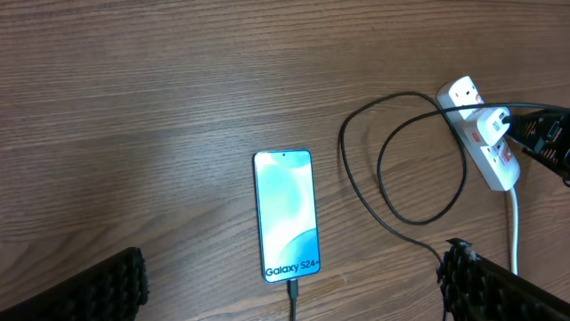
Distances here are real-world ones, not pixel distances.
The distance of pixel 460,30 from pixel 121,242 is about 0.603 meters.
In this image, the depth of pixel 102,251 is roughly 0.294 meters.
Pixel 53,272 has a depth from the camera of 0.278 meters.
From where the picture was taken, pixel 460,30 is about 0.500 meters away.
